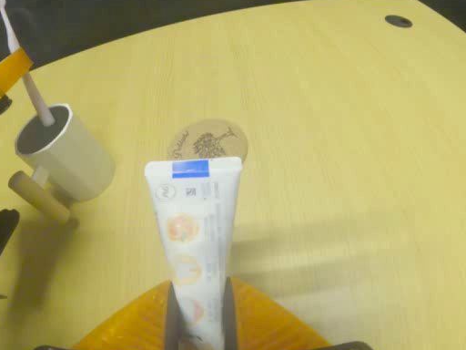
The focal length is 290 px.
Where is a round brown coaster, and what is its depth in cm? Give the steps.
Pixel: (207, 139)
Edge pixels: (174, 140), (246, 139)
Apparent size = √((246 − 174)² + (140 − 139)²) = 72 px
True size ≈ 8.6 cm
Distance from the camera = focal length × true size ÷ apparent size = 290 × 8.6 ÷ 72 = 34.6 cm
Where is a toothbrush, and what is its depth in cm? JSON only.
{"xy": [35, 97], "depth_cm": 25.4}
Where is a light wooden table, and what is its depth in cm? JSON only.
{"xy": [388, 165], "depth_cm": 25.2}
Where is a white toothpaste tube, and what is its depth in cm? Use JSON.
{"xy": [195, 220], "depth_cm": 11.2}
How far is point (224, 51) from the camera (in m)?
0.459
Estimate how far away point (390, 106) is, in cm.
29.9
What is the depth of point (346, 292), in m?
0.190
